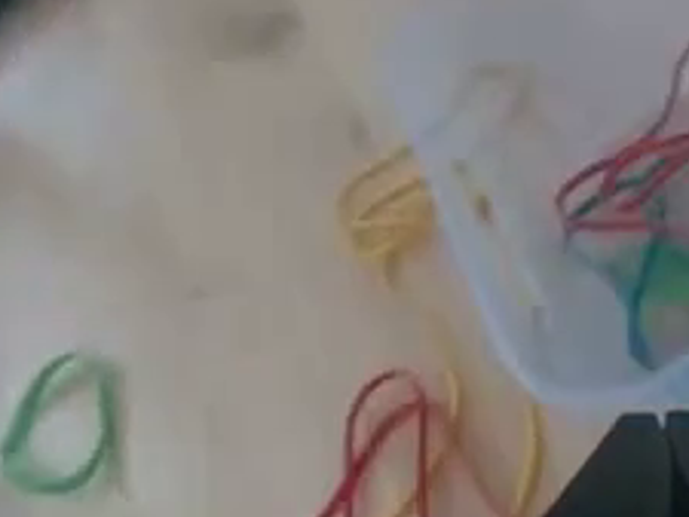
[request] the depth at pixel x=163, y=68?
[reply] 48.9 centimetres
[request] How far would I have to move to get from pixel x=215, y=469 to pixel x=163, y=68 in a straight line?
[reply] 21.6 centimetres
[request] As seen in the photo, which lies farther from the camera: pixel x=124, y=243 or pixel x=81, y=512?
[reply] Pixel x=124, y=243
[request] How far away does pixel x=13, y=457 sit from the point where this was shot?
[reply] 41.8 centimetres
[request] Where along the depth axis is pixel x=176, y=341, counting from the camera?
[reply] 38.9 centimetres
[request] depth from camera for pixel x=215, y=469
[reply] 34.5 centimetres
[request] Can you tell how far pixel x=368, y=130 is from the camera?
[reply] 37.9 centimetres
